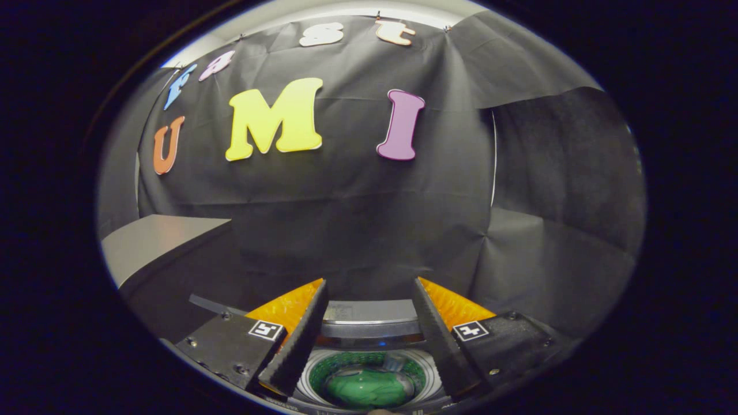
By my estimate, the surface at (x=226, y=211) is 0.540 meters from the camera.
Between the surface at (x=526, y=231) and the surface at (x=274, y=319), the more distant from the lens is the surface at (x=526, y=231).
Between the surface at (x=287, y=158) and the surface at (x=433, y=234), the lens is nearest to the surface at (x=287, y=158).
By my estimate, the surface at (x=392, y=169) is 0.627 meters from the camera.
